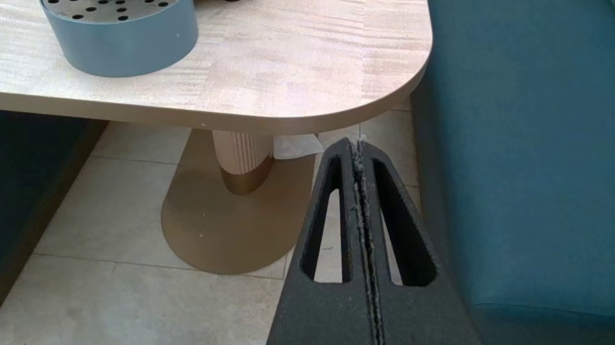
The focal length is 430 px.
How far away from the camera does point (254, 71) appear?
1.237 ft

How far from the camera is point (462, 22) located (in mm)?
1015

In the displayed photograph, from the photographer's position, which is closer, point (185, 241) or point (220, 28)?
point (220, 28)

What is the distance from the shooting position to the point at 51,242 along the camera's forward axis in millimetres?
1095

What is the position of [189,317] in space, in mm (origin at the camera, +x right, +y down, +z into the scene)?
(-270, 332, 985)

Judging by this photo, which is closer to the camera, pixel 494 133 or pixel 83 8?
pixel 83 8

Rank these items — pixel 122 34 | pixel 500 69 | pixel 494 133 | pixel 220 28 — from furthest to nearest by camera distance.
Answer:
pixel 500 69, pixel 494 133, pixel 220 28, pixel 122 34

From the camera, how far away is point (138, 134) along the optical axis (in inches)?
52.93

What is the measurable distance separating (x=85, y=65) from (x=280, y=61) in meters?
0.163

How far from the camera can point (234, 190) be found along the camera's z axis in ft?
3.942

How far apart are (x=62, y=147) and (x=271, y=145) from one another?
540 mm

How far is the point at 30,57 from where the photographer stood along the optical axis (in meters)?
0.378

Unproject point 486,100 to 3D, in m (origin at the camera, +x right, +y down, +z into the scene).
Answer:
(0.349, -0.142, 0.834)

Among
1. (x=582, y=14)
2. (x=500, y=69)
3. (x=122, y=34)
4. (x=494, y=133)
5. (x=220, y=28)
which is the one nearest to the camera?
(x=122, y=34)

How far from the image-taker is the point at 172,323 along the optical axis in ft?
3.200

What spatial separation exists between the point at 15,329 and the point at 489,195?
3.379ft

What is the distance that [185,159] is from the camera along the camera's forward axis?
4.212 feet

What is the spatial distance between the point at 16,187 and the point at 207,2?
77.4 centimetres

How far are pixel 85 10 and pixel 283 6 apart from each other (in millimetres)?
190

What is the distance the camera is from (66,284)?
3.368ft

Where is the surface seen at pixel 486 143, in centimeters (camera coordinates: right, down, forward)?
(31.8, -5.1, 76.0)

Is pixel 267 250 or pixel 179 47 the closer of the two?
pixel 179 47

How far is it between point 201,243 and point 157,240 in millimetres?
114
